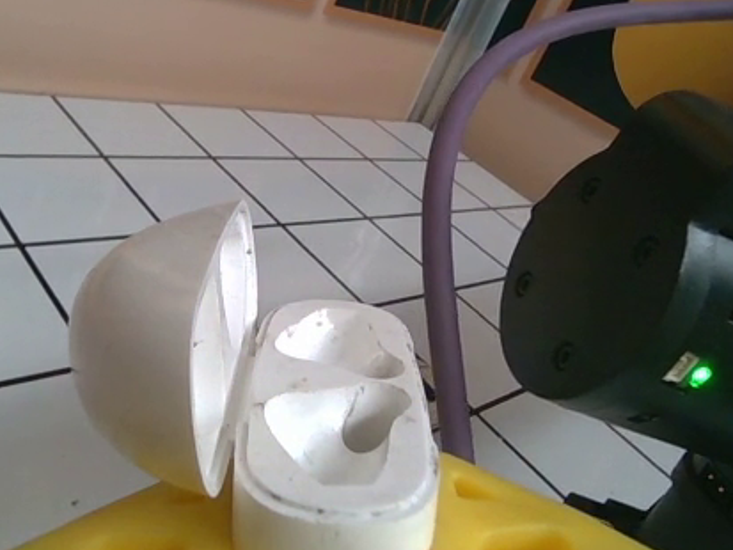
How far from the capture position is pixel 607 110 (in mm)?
833

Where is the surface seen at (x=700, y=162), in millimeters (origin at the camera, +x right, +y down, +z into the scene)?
(61, -21, 133)

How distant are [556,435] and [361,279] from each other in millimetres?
166

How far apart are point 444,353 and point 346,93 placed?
2.434 feet

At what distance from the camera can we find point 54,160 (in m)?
0.469

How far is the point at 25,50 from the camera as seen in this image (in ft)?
1.813

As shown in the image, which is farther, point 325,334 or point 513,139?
point 513,139

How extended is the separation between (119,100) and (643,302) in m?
0.556

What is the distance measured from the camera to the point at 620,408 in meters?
0.141

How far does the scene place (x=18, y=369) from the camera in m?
0.309

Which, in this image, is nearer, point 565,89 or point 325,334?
point 325,334

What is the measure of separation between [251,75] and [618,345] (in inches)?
26.03

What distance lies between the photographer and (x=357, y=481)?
2.71 inches

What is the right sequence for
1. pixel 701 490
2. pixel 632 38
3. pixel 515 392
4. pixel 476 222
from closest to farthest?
pixel 701 490
pixel 515 392
pixel 476 222
pixel 632 38

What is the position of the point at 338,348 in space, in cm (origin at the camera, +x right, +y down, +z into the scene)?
(-0.4, 1.0, 9.5)

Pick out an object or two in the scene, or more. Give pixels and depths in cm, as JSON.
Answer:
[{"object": "charging case", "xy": [336, 455], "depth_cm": 7.5}, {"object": "lid", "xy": [158, 348], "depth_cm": 6.4}]

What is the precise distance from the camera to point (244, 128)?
2.159 ft

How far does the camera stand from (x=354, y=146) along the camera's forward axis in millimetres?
744
